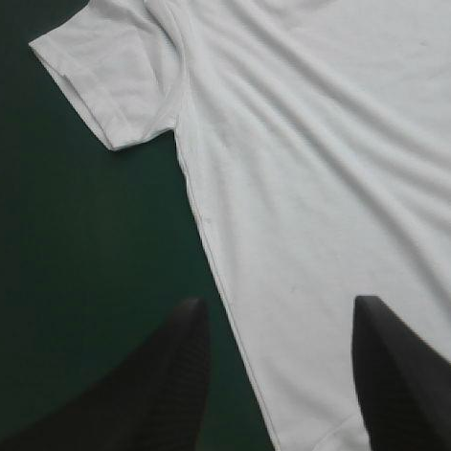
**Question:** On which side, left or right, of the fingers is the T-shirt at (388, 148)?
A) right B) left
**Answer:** A) right

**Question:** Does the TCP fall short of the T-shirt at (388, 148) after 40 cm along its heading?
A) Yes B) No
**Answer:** B) No

